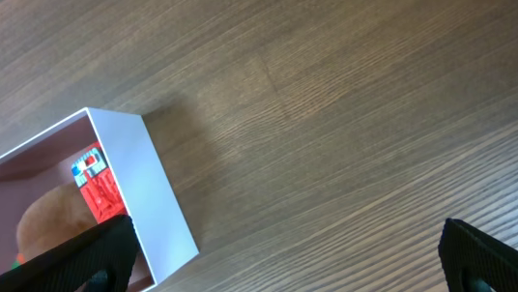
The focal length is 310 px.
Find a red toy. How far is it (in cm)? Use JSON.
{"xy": [96, 189], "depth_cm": 33.2}
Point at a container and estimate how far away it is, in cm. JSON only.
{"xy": [164, 196], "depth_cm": 37.3}
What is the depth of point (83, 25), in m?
0.44
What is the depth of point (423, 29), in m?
0.36
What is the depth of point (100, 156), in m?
0.34
